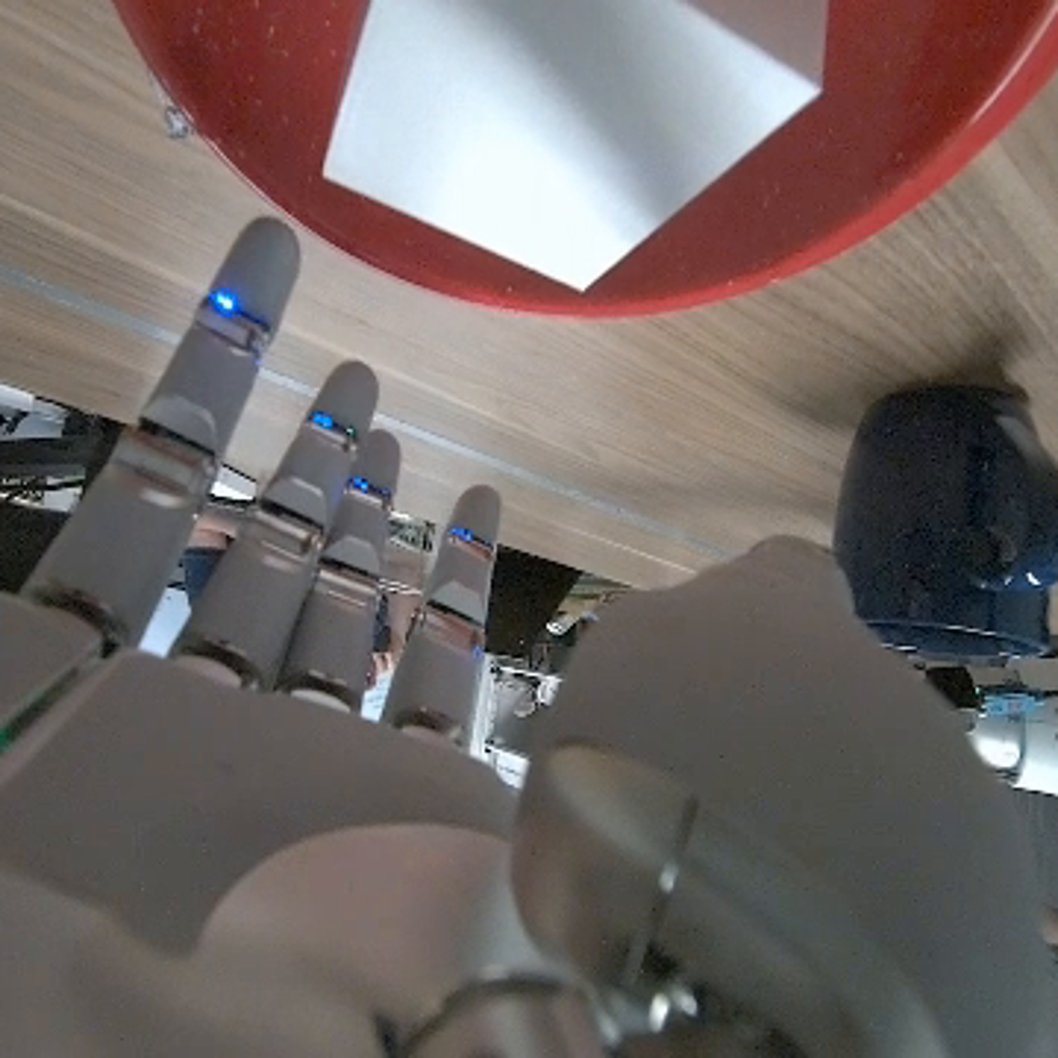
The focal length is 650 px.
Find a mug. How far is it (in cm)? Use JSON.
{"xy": [953, 504], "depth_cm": 26.7}
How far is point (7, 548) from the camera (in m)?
0.864
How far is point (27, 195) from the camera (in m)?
0.287
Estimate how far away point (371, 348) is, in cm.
36.9
